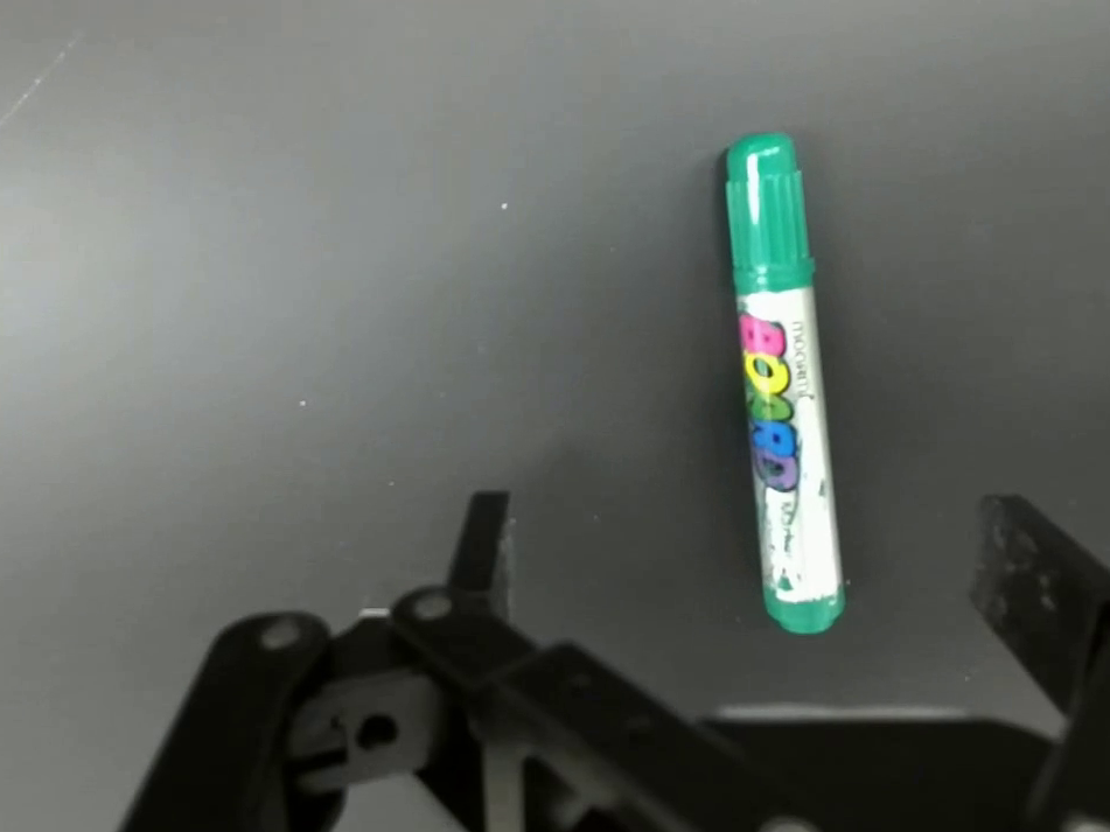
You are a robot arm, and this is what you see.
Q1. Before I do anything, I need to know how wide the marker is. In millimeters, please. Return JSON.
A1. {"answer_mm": 17}

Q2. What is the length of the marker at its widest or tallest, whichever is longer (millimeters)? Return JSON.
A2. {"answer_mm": 118}

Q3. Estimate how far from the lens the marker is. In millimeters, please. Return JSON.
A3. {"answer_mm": 206}

